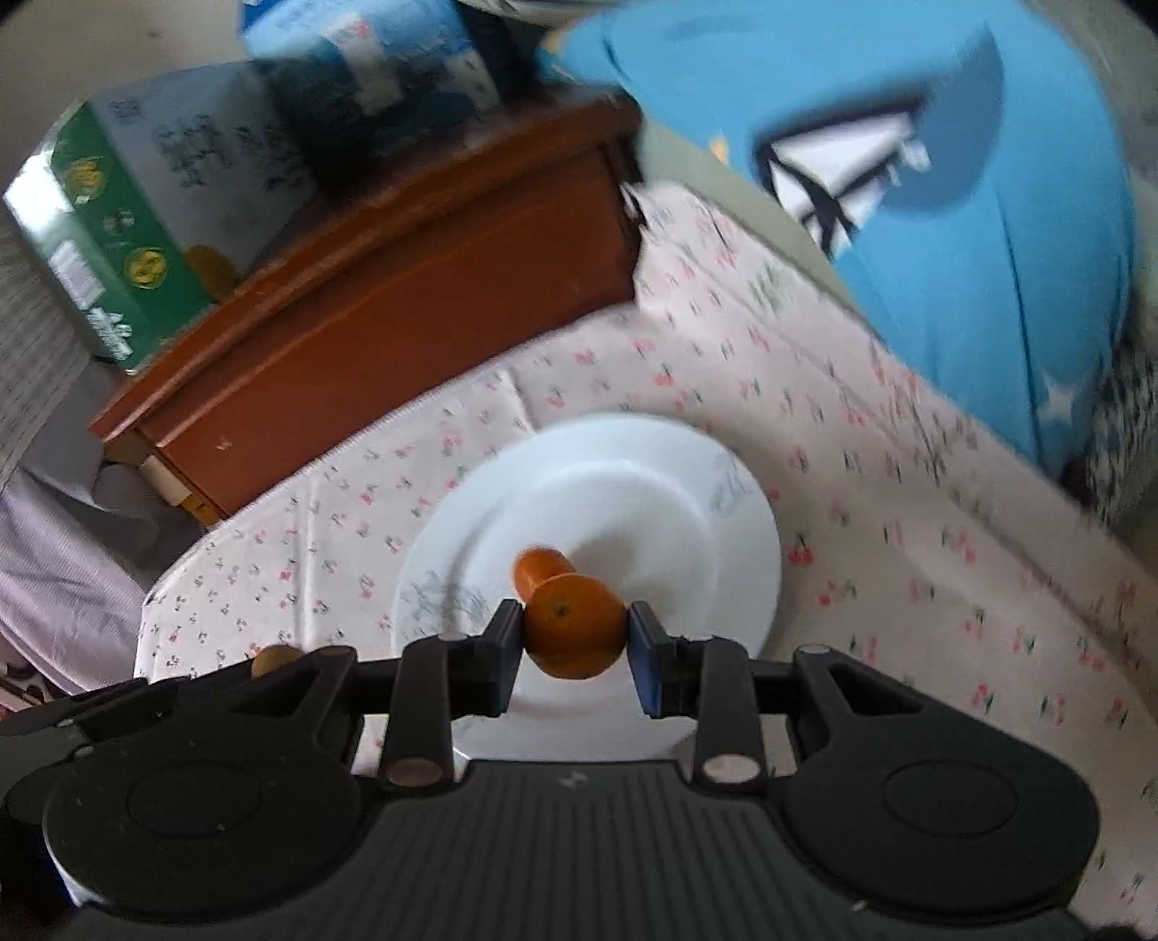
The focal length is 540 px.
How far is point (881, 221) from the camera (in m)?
0.146
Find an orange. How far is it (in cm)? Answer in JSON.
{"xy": [572, 619], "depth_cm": 13.3}
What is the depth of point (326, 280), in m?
0.325
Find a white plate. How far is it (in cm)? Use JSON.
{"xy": [653, 507], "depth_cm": 28.1}
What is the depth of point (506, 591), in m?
0.280
